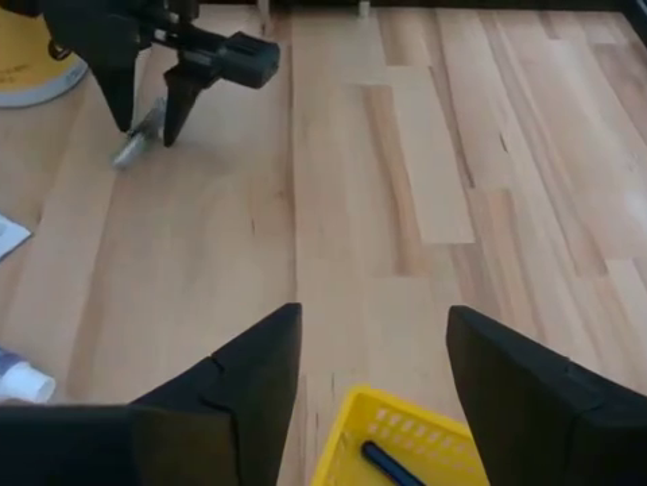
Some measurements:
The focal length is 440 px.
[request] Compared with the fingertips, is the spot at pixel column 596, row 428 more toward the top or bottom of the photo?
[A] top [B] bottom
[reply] B
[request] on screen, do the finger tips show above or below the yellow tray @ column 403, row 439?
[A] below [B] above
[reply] B
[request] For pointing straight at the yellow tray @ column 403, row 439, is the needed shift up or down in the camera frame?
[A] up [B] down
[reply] B
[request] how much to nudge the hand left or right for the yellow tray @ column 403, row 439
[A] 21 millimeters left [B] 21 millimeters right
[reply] B
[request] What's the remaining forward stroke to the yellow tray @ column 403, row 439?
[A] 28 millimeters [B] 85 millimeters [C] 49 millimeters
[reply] B
